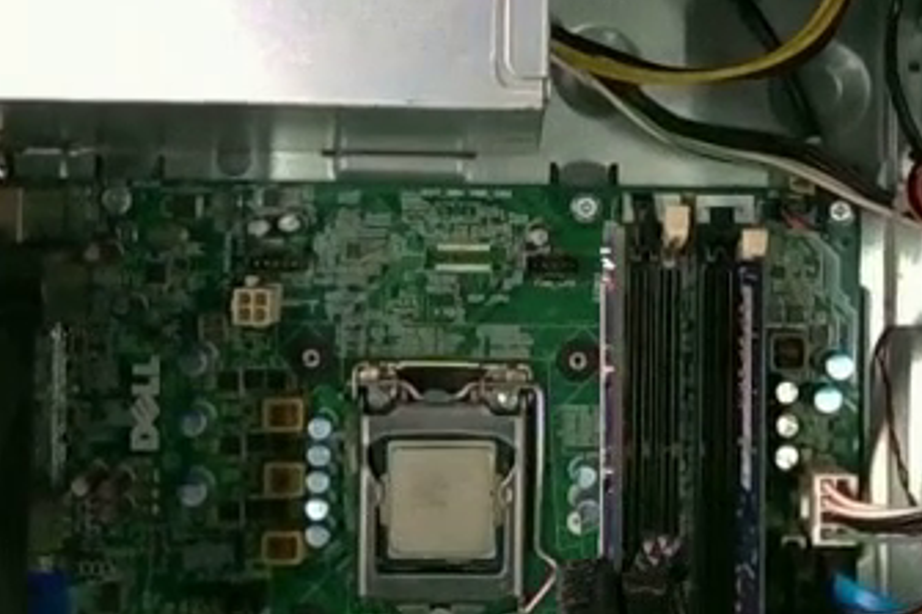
With respect to the CPU socket at <449, 472>, what is the relative position of the green motherboard at <339, 417> along the camera's left/right, up/down and forward/back axes?
(A) 3 centimeters left; 1 centimeter up; 1 centimeter forward
(B) 3 centimeters right; 1 centimeter up; 1 centimeter forward
Answer: A
Is the CPU socket thinner than 2 centimeters across?
(A) Yes
(B) No
Answer: B
